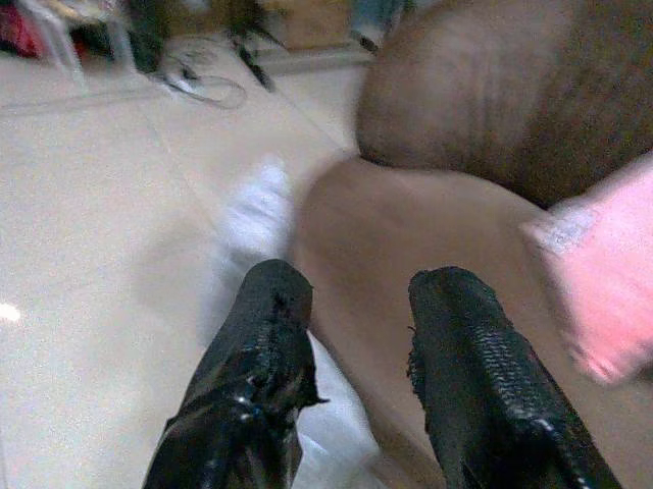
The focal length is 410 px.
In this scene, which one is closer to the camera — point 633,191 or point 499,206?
point 633,191

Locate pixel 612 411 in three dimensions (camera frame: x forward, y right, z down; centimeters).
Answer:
(51.7, 34.8, 20.8)

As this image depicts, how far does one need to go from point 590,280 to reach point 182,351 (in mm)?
782

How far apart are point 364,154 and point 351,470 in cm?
57.4

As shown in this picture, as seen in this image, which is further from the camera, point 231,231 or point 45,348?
point 45,348

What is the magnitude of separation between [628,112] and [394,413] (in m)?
0.60

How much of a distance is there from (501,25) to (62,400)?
1.07 metres

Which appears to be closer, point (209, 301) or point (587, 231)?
point (587, 231)

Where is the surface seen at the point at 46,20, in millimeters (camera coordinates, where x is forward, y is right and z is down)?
(1394, -948, -742)

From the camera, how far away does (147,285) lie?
39.82 inches

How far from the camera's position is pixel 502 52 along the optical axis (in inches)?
28.04

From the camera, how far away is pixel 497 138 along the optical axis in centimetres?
79.2

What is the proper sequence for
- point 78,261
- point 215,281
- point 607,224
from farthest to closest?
point 78,261, point 215,281, point 607,224

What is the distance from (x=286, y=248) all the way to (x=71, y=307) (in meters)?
0.59

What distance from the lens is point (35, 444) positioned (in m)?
0.77

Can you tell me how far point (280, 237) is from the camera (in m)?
0.70

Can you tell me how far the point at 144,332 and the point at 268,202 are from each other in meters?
0.46

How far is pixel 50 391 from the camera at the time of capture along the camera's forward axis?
2.730 ft

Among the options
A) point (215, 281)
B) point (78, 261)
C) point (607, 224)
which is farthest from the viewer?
point (78, 261)

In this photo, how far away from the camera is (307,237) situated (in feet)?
2.26

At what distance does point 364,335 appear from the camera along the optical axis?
0.56m

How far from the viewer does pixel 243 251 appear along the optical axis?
653 millimetres

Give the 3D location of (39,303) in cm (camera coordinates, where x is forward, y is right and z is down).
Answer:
(95.4, -66.6, 14.0)
